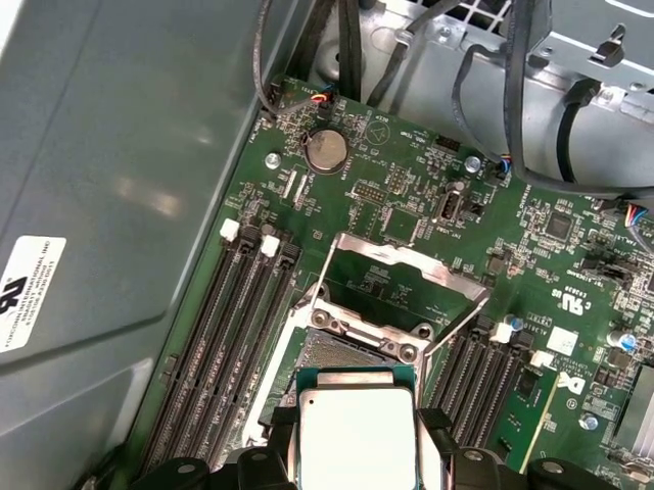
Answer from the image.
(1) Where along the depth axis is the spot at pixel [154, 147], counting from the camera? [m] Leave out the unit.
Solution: 0.129
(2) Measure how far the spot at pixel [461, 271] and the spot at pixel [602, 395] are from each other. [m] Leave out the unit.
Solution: 0.094
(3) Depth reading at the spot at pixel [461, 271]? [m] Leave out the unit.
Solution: 0.203
